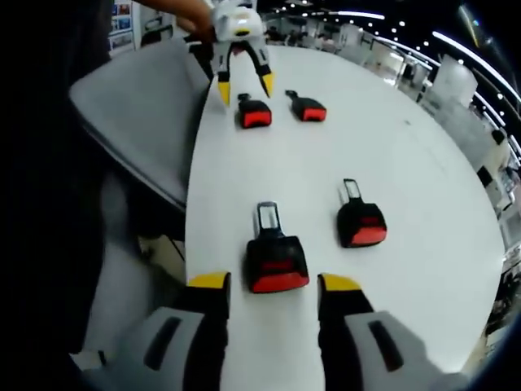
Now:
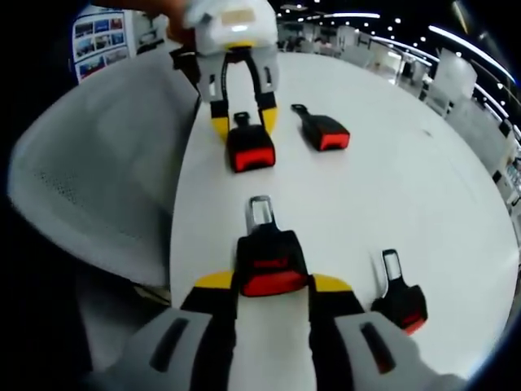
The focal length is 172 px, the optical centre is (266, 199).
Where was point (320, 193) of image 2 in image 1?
[300, 145]
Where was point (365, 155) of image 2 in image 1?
[340, 128]
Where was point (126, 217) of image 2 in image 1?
[159, 150]
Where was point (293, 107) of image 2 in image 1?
[286, 92]
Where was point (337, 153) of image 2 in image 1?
[316, 124]
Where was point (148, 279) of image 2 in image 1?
[170, 193]
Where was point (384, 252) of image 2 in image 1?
[345, 180]
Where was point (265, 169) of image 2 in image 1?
[264, 127]
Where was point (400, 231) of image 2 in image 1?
[362, 176]
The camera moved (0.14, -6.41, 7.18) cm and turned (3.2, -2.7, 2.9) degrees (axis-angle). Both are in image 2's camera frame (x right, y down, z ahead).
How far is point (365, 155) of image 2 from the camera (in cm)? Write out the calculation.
Match in image 1: (340, 128)
Lens distortion: too large to triangulate
Depth by eye: about 22.0 cm
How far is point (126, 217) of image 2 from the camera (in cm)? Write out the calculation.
Match in image 1: (159, 150)
Lens distortion: too large to triangulate
Depth by eye: about 12.6 cm
